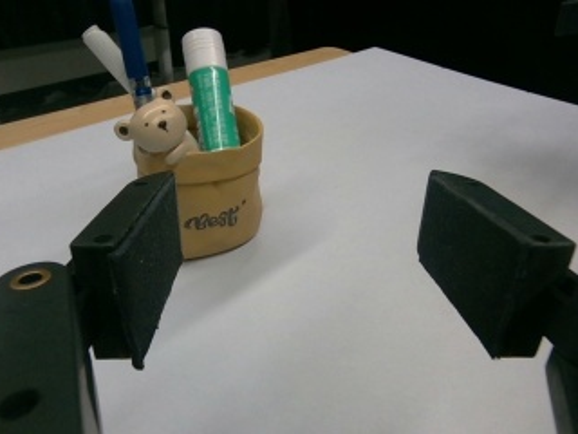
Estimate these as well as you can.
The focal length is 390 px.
### Quick one: depth of pixel <192, 67>?
1. 23.7 cm
2. 47.7 cm
3. 5.9 cm
4. 11.8 cm
1.

### How far is pixel <307, 317> from me, looking through this camera?
1. 48.5 cm
2. 104.8 cm
3. 22.5 cm
4. 10.4 cm
3.

### How far from the camera would you say pixel <405, 183> is?
1. 56.8 cm
2. 34.4 cm
2.

### Pixel <573, 169> vs pixel <468, 391>, which is nearer the lens?
1. pixel <468, 391>
2. pixel <573, 169>
1.

### What's the depth of pixel <250, 170> in this frame?
1. 41.9 cm
2. 23.2 cm
3. 75.7 cm
2.

